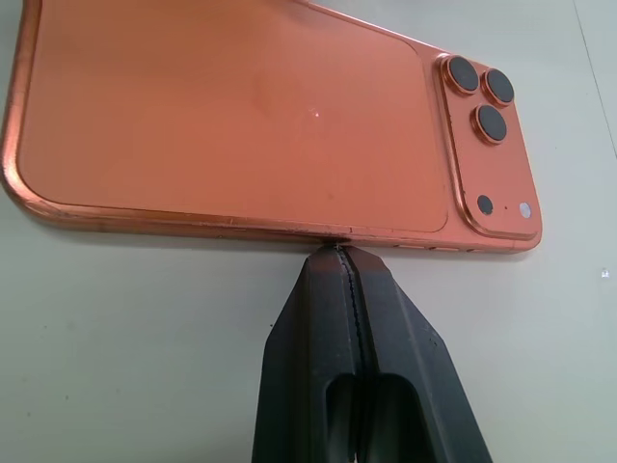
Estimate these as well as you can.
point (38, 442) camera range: 6.9 cm
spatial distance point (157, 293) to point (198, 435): 3.1 cm
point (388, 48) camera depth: 12.4 cm
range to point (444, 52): 13.9 cm
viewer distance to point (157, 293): 8.3 cm
